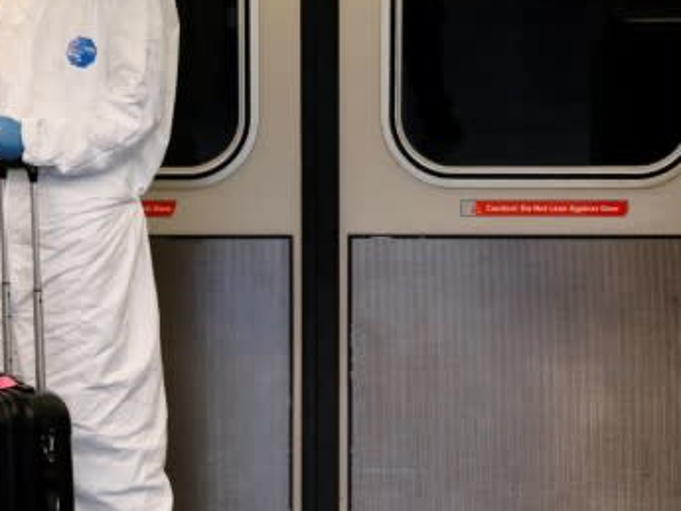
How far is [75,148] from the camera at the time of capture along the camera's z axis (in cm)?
395

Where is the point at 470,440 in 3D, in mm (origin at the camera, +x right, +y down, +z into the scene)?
(394, 562, 4940)

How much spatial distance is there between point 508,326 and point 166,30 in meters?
1.45

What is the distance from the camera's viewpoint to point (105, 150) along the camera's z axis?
3.99 m

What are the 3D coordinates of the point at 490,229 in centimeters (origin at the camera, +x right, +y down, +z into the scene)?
(45, -8, 491)

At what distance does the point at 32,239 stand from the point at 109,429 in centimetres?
52

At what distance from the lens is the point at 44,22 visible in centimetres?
411

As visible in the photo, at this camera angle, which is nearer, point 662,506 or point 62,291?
point 62,291

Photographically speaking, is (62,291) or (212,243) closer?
(62,291)

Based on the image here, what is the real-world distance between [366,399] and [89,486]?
1.09m

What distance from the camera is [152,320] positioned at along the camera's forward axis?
4.22 meters

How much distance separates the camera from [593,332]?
492 centimetres

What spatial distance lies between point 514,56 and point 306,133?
66 centimetres

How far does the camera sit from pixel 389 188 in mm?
4917

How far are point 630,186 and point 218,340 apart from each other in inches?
52.1

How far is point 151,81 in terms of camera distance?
406 centimetres

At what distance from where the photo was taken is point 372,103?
488cm

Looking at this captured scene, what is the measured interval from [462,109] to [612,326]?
2.61 feet

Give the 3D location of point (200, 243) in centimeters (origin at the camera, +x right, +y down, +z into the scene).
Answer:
(-43, -4, 491)

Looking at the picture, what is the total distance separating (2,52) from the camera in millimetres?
4151

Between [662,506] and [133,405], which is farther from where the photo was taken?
[662,506]
